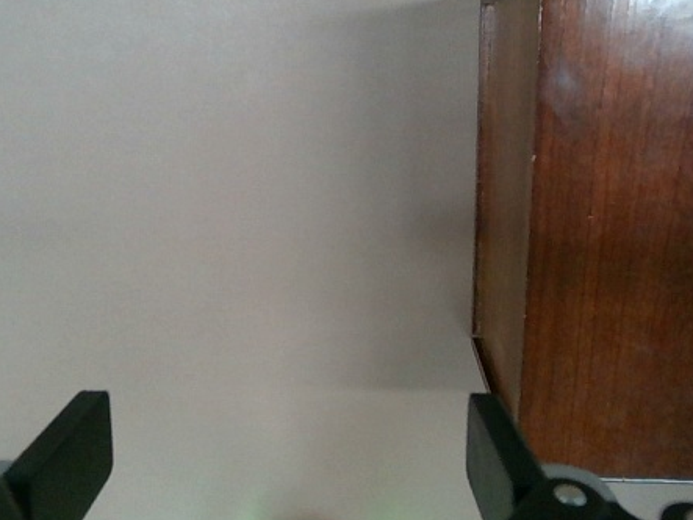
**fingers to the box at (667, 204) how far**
309 millimetres

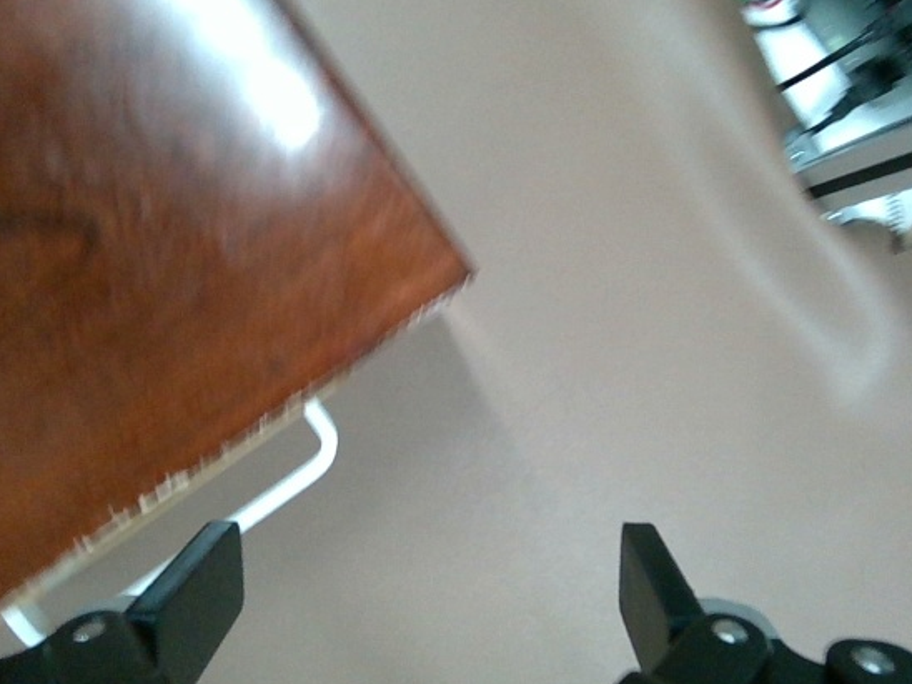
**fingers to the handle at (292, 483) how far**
321 millimetres

